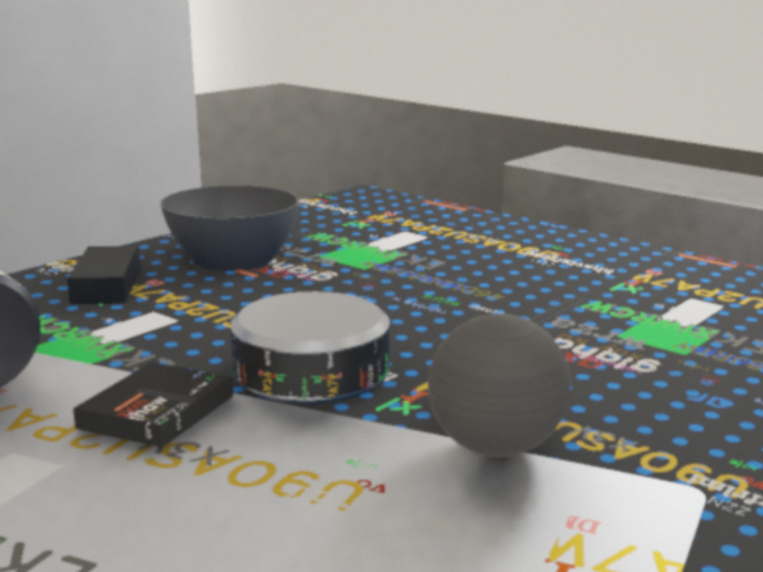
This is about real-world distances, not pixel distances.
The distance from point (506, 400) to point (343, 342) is 11.4 cm.
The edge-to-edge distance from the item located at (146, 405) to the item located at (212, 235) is 17.9 cm.
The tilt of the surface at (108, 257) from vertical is 90 degrees.
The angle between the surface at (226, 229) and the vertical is 14 degrees.
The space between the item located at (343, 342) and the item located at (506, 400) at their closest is 5.3 cm.
